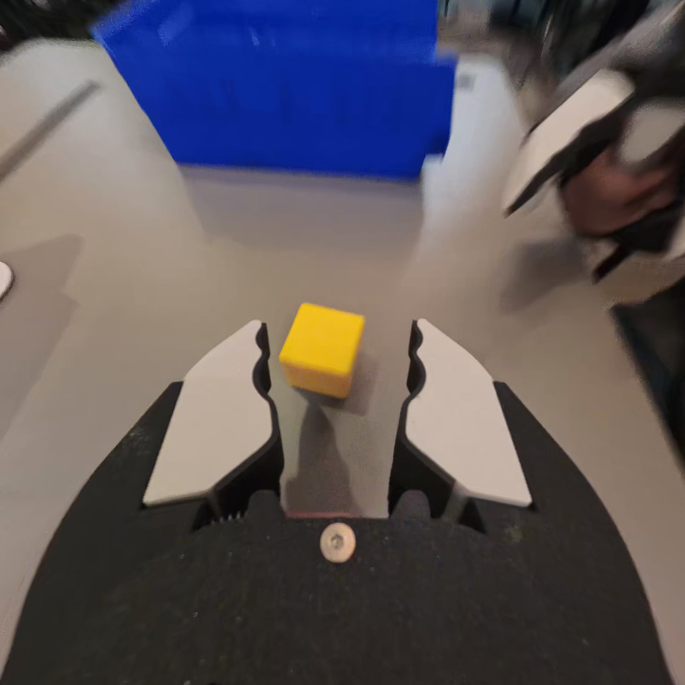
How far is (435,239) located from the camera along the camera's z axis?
26.8 centimetres

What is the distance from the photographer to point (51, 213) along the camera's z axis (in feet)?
0.902

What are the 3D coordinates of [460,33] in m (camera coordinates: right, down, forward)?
(1.012, -2.651, 2.467)

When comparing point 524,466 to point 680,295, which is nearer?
point 524,466

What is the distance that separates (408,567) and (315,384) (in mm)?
135

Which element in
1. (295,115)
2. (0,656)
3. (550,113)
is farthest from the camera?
(295,115)

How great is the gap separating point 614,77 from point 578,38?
3502 millimetres

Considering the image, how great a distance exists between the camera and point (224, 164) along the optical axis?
12.15 inches

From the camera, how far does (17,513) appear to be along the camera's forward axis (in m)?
0.157

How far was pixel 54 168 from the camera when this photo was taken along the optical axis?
30.9cm

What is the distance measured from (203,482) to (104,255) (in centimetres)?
27.9

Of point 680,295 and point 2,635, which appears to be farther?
point 680,295

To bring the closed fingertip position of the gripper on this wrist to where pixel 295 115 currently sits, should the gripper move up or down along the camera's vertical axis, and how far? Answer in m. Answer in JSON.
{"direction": "up", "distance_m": 0.191}

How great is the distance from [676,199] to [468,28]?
143.73 inches

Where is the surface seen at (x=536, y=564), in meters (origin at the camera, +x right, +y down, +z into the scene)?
(0.034, 0.038, 0.050)

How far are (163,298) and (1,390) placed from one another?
0.114m

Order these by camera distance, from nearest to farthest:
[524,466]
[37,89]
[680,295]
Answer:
[524,466], [680,295], [37,89]

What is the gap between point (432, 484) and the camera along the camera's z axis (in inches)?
2.59

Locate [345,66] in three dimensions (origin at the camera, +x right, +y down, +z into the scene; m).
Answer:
(0.002, -0.208, 0.216)

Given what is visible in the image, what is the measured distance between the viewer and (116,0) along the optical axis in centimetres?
255.8

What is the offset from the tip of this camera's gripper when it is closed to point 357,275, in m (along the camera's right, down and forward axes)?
(0.014, -0.047, 0.102)

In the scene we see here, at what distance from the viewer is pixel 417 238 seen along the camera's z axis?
26.8 cm

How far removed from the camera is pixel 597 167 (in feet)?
0.649

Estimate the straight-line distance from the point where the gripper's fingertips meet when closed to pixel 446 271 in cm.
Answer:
14.8

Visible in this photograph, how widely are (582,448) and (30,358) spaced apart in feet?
1.229

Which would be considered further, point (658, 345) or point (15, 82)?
point (15, 82)

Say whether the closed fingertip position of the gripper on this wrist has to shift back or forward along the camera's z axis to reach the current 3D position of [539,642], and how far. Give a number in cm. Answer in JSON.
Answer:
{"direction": "back", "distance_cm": 10.4}
